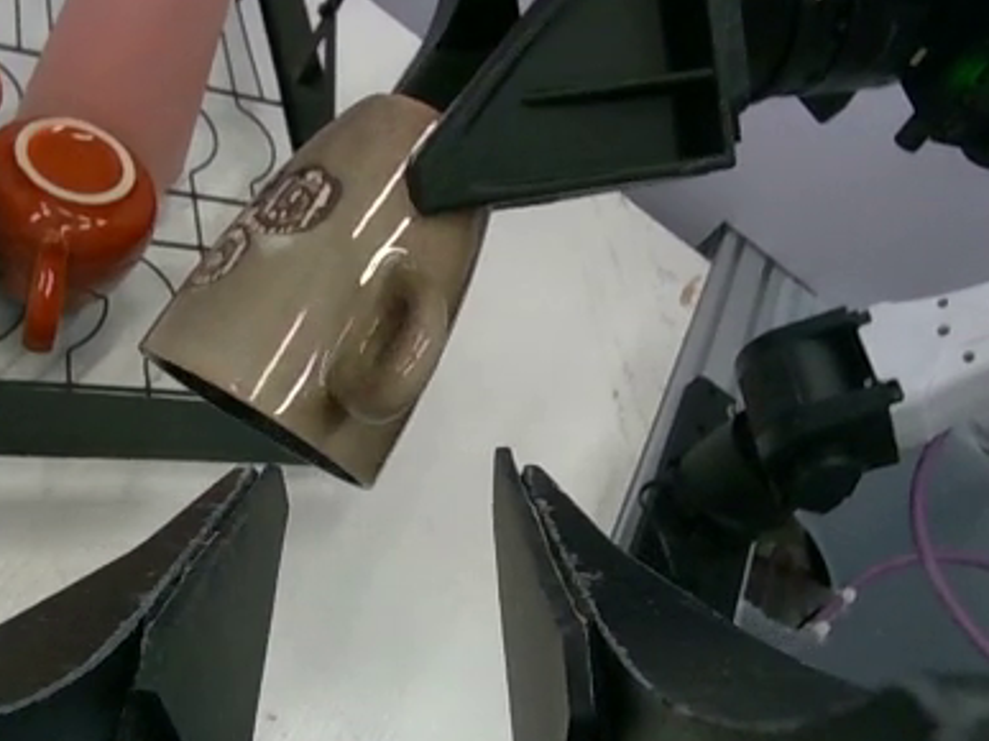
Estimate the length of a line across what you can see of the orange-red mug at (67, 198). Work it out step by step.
Real size: about 8.4 cm
Edges: (67, 118), (67, 310)
Size in pixels = 310 - 118 = 192 px
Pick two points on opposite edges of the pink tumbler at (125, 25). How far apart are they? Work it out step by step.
Real size: about 6.7 cm
Edges: (67, 0), (210, 63)
Size in pixels = sqrt((210 - 67)^2 + (63 - 0)^2) = 156 px
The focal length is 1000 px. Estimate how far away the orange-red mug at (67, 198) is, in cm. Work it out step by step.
Distance from the camera = focal length * real size / size in pixels = 1000 * 8.4 / 192 = 43.8 cm
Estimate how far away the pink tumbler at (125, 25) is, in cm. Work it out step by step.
Distance from the camera = focal length * real size / size in pixels = 1000 * 6.7 / 156 = 42.9 cm
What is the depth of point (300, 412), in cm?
21.9
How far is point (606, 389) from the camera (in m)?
0.647
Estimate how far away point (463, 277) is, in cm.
24.6
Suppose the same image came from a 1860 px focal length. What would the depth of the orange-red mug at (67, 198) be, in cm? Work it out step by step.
Distance from the camera = focal length * real size / size in pixels = 1860 * 8.4 / 192 = 81.4 cm
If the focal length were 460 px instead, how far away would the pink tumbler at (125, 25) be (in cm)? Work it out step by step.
Distance from the camera = focal length * real size / size in pixels = 460 * 6.7 / 156 = 19.8 cm
